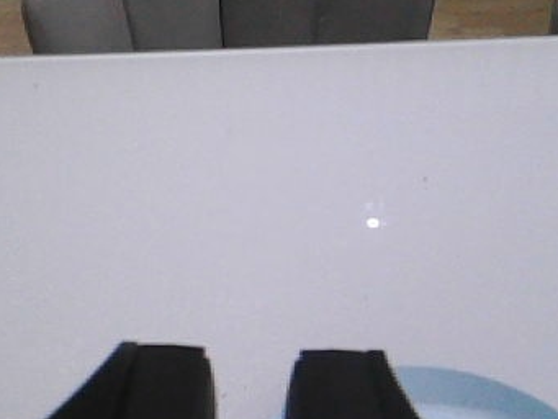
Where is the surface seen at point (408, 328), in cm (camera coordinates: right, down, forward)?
(7.7, 7.0, 47.8)

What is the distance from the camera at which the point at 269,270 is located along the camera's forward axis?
0.524m

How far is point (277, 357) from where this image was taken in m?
0.459

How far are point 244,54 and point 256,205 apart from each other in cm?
26.7

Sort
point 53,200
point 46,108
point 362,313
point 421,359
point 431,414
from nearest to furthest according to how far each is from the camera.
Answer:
point 431,414, point 421,359, point 362,313, point 53,200, point 46,108

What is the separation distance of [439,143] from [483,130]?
4.4 centimetres

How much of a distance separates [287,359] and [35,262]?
192mm

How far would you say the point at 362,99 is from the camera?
2.365 feet

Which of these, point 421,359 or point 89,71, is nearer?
point 421,359

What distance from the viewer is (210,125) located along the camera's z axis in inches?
27.06

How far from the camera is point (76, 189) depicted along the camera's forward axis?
0.609 meters

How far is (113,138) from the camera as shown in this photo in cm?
67.2

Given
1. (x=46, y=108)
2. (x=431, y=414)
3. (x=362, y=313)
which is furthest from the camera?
(x=46, y=108)

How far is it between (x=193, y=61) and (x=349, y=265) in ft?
1.149

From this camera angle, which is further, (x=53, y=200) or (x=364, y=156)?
(x=364, y=156)

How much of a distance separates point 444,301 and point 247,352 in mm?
127

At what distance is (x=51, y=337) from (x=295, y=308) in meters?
0.148

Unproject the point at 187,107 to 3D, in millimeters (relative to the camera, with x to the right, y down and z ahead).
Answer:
(-82, -92, 717)

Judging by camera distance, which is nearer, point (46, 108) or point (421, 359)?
point (421, 359)

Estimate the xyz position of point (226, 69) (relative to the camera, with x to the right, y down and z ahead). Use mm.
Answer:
(-51, -136, 779)

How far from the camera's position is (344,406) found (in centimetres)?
10.0

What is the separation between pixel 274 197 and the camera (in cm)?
59.4

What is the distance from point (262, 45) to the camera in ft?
3.604
